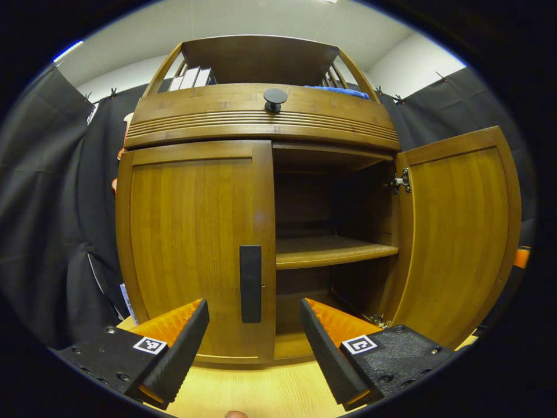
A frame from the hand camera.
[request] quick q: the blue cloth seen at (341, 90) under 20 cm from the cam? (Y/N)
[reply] N
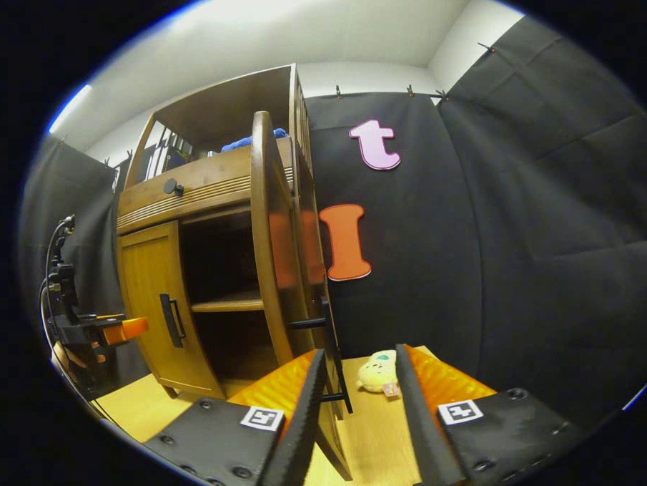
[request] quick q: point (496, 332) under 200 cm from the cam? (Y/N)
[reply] Y
